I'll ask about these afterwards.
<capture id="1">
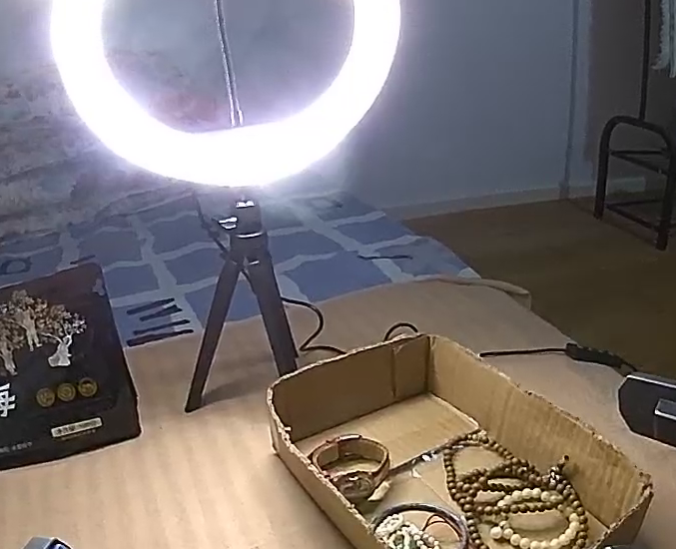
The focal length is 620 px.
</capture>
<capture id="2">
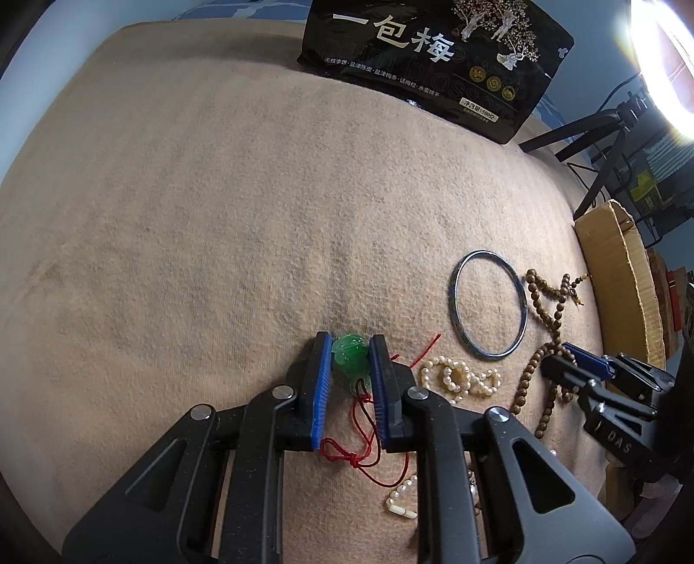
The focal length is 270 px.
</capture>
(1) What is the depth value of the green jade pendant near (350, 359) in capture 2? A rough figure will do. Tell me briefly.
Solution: It's 11 cm away.
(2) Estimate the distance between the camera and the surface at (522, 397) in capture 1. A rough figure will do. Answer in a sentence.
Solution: The camera is 46 cm from the surface at (522, 397) in capture 1.
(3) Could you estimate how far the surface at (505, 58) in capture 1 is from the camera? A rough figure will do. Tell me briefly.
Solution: Maybe 200 cm.
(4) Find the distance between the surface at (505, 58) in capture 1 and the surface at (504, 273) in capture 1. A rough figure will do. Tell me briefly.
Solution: Around 83 cm.
